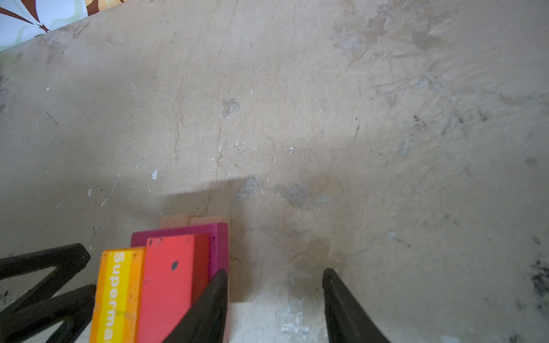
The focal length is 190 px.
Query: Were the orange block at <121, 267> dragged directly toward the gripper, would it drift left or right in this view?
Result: right
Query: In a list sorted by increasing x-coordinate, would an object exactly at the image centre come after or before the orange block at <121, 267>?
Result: after
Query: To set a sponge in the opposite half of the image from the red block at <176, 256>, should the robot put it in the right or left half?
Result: right
